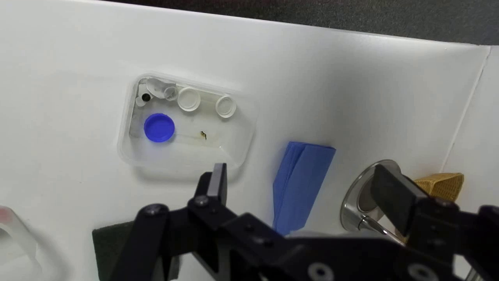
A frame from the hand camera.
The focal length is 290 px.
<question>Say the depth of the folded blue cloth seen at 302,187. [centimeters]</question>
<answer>54.3 cm</answer>
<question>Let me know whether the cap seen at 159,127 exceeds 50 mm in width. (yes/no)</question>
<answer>no</answer>
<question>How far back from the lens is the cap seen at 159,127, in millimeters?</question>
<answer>383 mm</answer>
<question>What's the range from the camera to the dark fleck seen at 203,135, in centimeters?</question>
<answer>42.4 cm</answer>
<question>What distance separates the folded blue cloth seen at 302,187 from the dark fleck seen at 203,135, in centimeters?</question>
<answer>22.8 cm</answer>
